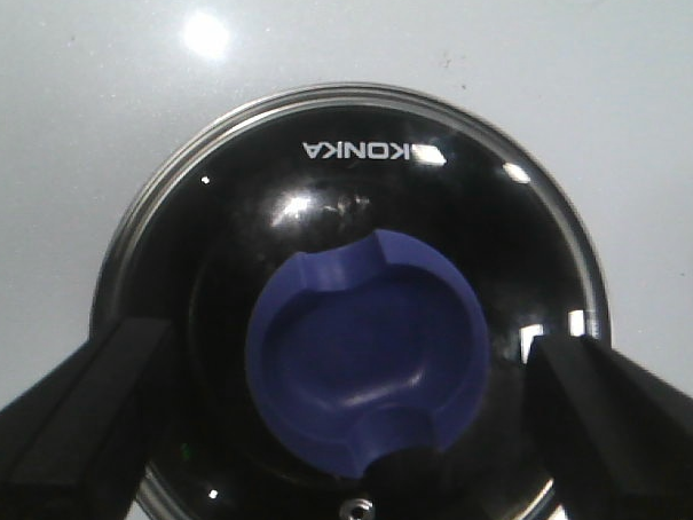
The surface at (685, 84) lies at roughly 296 millimeters from the camera.
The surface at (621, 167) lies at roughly 291 millimeters from the camera.
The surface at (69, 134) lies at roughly 282 millimeters from the camera.
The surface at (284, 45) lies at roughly 289 millimeters from the camera.
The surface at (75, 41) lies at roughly 285 millimeters from the camera.
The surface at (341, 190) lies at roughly 191 millimeters from the camera.
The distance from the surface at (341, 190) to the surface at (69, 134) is 168 millimeters.
